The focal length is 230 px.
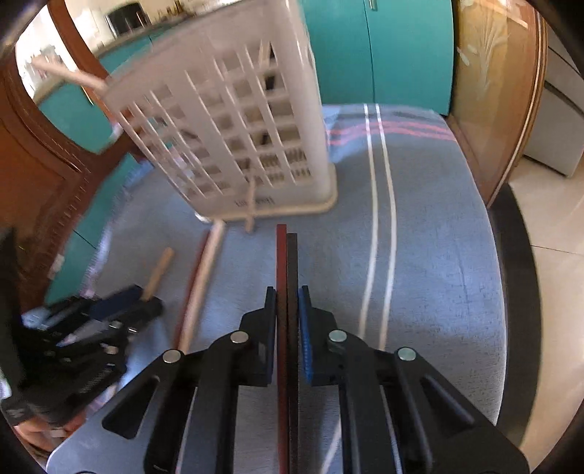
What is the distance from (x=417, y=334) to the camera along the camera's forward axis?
0.098 meters

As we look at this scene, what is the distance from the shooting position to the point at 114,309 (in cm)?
12.2

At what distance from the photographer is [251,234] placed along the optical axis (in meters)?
0.169

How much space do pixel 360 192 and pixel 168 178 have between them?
144mm

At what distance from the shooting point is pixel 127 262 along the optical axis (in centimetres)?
18.4

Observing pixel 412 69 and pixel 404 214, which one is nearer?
pixel 404 214

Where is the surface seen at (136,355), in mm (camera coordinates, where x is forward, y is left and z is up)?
(131, 123, -95)

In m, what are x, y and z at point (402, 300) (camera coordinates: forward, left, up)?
(0.111, -0.064, -0.036)

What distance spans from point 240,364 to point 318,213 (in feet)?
0.393

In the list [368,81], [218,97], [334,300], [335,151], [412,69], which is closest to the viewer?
[218,97]

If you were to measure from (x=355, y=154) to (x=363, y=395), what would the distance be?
17.7 cm

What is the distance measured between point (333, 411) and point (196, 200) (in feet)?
0.566

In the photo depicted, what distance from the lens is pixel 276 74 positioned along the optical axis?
0.268 ft

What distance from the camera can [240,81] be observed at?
8.4cm

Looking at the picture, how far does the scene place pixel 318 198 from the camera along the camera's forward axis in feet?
0.518

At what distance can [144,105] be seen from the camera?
91mm

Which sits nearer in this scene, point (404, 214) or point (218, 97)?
point (218, 97)
